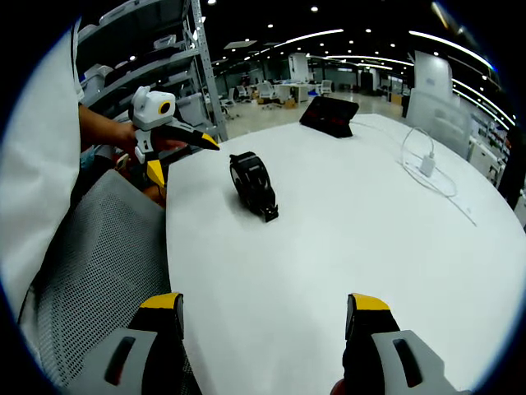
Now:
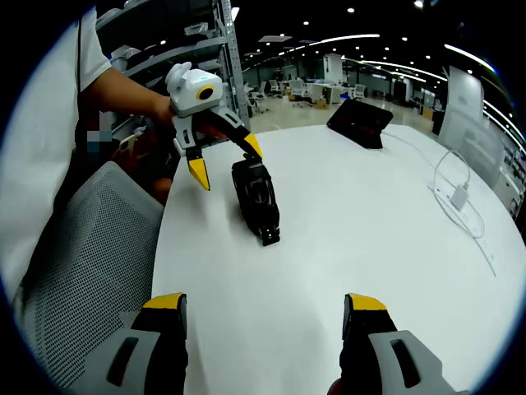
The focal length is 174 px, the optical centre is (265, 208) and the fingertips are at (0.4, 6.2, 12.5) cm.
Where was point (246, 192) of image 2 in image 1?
[246, 178]
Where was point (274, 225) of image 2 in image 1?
[272, 204]
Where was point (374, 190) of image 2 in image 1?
[349, 170]
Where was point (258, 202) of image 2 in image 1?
[255, 187]
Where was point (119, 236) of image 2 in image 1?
[127, 239]
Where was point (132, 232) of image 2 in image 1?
[138, 234]
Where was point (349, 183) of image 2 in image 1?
[327, 167]
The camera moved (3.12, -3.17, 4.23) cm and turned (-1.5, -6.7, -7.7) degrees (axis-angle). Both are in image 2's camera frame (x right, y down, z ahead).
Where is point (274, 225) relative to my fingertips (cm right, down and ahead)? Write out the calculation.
Match in image 1: (272, 204)
Lens distortion: small
With the camera's turn undone = (272, 204) rotated by (1.5, 6.7, 7.7) degrees = (293, 202)
Disparity in y = 202 - 225 = -23 px
Pixels from centre = 202 - 208 = -6 px
Depth = (focal length × move down - pixels from centre × move ahead) / disparity = (174 × (-3.17) - (-6) × 4.23) / (-23) = (-551.58 - (-25.38)) / (-23) = -526.2 / (-23) = 22.9 cm
Right of the camera = (x - centre x) × depth / focal length = (274 - 265) × 22.9 / 174 = 1.2 cm
Down from the camera = (y - centre y) × depth / focal length = (225 - 208) × 22.9 / 174 = 2.2 cm
Offset = (right, down, depth) - fingertips = (1.2, 2.2, 22.9) - (0.4, 6.2, 12.5) = (0.8, -4.0, 10.4) cm
Would the fingertips close on that exact spot? no
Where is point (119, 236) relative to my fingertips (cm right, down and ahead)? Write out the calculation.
Match in image 1: (127, 239)
Lens distortion: too large to triangulate
Depth ≈ 21.1 cm
Right of the camera ≈ -24.3 cm
Down from the camera ≈ 4.7 cm
Offset = (right, down, depth) - fingertips = (-24.3, 4.7, 21.1) - (0.4, 6.2, 12.5) = (-24.7, -1.5, 8.6) cm
Would the fingertips close on that exact spot? no
